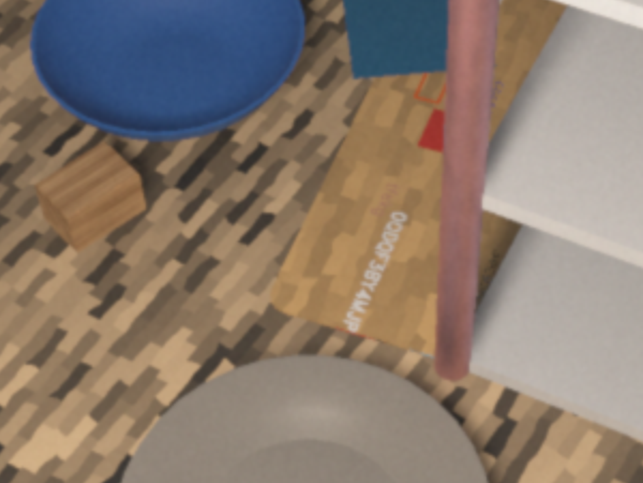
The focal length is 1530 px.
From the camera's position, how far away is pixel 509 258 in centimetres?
91.9

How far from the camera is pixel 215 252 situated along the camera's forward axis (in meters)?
0.946

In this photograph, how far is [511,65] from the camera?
103.0 centimetres

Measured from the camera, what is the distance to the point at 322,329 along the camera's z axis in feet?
2.980

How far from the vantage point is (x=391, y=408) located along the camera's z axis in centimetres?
85.5

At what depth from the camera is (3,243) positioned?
0.956 m

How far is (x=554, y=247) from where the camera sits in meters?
0.923

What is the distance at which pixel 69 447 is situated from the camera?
86.6 cm
